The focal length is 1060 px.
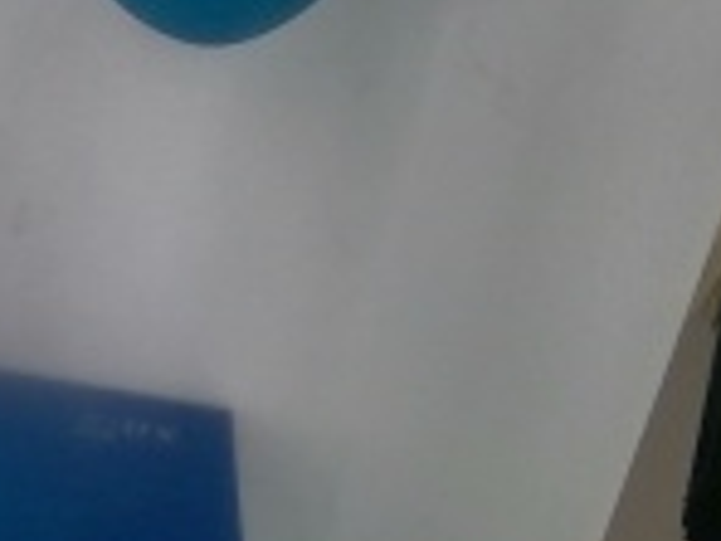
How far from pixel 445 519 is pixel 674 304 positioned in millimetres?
109

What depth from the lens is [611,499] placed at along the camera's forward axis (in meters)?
0.413

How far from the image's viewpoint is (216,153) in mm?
345

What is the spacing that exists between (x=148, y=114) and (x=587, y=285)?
0.160 m

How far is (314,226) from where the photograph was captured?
35.9cm

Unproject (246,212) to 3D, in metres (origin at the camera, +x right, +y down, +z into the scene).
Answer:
(-0.039, -0.019, 0.353)

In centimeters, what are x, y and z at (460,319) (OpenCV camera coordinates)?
(3.2, 1.7, 38.0)

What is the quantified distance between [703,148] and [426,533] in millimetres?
163

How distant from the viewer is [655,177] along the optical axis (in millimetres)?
378

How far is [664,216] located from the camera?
38.3cm

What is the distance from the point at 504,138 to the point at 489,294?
54mm

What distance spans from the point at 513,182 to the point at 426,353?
65mm

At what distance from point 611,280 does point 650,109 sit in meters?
0.058

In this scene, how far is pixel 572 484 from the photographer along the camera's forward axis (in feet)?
1.339

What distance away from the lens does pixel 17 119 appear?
328mm

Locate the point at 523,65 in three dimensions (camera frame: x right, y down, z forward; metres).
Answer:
(0.050, -0.066, 0.359)

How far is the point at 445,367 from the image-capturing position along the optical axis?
38.4cm

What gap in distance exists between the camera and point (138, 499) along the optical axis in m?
0.296
